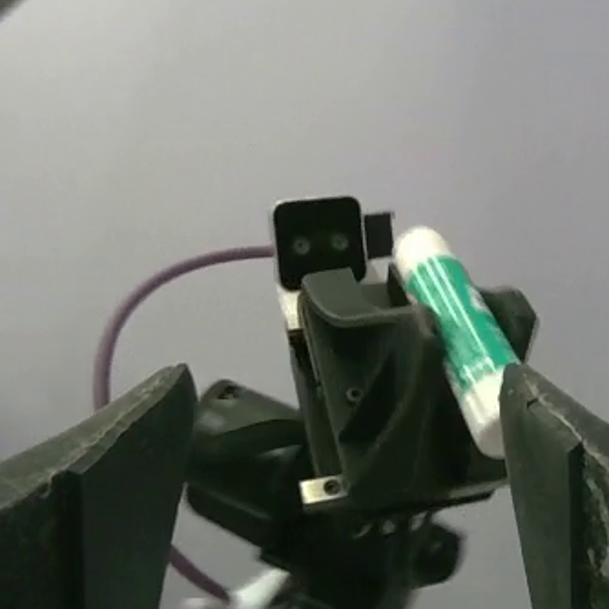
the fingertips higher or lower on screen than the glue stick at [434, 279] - lower
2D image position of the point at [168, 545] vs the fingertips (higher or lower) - lower
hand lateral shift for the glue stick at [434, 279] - right: 2.3 cm
